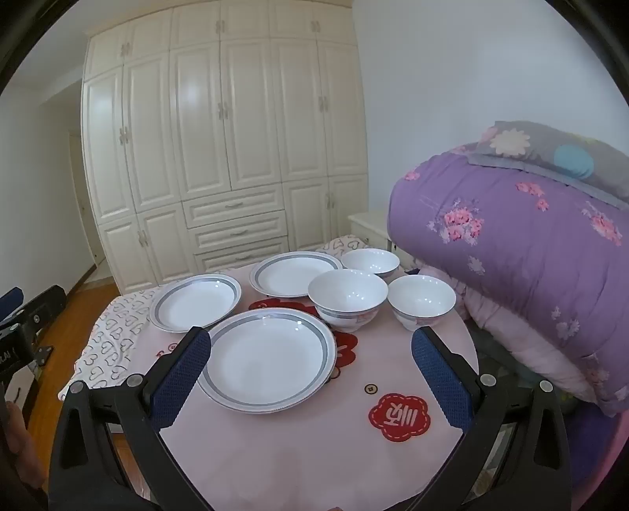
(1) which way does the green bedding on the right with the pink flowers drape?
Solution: The bedding with pink flowers is purple, not green, and it drapes down toward the floor.
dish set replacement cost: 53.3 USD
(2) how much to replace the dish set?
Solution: 53.3 USD
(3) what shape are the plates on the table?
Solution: round
(4) Work out how far the spot at pixel (342,278) is from the camera's viewpoint. Measure in inches.
Solution: 16.8 inches.
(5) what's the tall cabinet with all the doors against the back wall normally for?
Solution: It's normally used for storing clothes and household items.
(6) Compare the depth of the round pink-clothed bench at pixel (299,452) and the spot at pixel (466,167). Which is farther?
Solution: The spot at pixel (466,167).
(7) How far off is the spot at pixel (214,173) from whoever took this picture? Measure in inches.
Solution: 63.2 inches.
